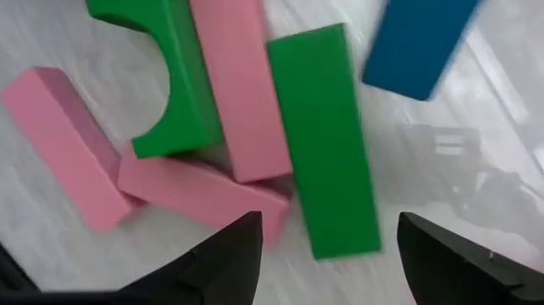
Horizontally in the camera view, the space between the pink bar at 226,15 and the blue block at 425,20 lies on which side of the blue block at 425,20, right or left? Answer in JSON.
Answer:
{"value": "left"}
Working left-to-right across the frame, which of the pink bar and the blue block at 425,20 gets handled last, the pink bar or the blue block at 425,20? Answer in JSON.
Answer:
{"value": "the blue block"}
